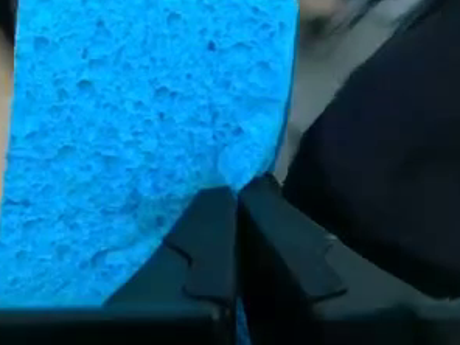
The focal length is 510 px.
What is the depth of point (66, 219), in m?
0.096
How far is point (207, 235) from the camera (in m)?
0.077
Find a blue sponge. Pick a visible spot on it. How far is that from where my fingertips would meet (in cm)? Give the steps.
Where the fingertips would meet: at (226, 195), depth ≈ 11.0 cm
Blue sponge: at (153, 73), depth ≈ 10.2 cm
Ahead = object depth - fingertip depth = 10.2 - 11.0 = -0.8 cm
Right of the fingertips ≈ -1.6 cm
Down from the fingertips ≈ -2.6 cm
Distance = √(ahead² + right² + down²) = √((-0.8)² + (-1.6)² + (-2.6)²) = 3.2 cm
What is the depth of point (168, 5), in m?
0.104
